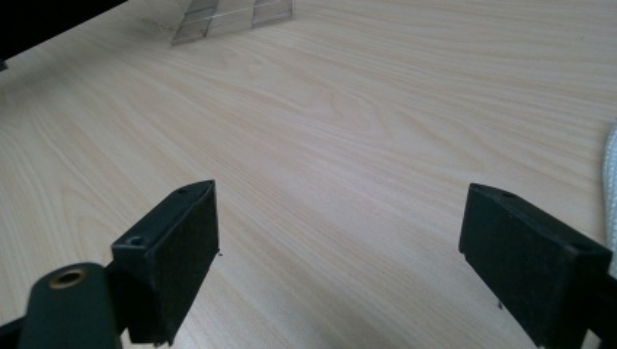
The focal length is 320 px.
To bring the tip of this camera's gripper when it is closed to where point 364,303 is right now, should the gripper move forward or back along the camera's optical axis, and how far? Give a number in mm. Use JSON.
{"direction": "forward", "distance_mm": 28}

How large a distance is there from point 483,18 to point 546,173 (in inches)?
6.93

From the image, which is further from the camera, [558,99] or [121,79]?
[121,79]

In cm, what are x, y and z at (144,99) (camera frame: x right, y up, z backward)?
(-15.3, 7.0, -29.5)

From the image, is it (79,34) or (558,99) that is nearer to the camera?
(558,99)

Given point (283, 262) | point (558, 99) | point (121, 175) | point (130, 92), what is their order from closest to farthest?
point (283, 262) → point (558, 99) → point (121, 175) → point (130, 92)

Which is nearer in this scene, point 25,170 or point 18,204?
point 18,204

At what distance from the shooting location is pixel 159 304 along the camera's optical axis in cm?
6.5

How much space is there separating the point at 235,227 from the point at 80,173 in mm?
149

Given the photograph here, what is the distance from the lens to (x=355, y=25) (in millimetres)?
309

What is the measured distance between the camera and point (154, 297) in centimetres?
6.4

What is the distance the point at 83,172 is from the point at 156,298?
228 millimetres

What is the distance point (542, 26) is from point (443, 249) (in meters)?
0.22

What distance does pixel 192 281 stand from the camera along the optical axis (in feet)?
0.26

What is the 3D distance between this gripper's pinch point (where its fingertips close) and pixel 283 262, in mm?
65

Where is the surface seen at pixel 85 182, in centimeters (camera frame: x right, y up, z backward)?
(-16.5, -0.6, -23.3)

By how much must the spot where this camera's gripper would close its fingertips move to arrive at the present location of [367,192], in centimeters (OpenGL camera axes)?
(2.4, -0.4, -6.6)

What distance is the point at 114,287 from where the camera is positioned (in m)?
0.06

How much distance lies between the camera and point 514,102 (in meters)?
0.20

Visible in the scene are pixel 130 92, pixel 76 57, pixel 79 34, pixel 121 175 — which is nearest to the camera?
pixel 121 175

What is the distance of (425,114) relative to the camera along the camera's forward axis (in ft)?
0.69

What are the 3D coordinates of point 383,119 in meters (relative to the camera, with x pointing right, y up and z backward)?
(0.051, 0.037, -0.214)

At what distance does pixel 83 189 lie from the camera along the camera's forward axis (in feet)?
0.75

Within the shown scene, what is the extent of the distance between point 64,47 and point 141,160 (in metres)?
0.33

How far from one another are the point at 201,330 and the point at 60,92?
33.5cm

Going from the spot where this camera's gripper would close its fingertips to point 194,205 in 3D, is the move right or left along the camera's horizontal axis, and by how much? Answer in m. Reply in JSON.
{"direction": "left", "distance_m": 0.038}

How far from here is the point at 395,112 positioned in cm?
21.6
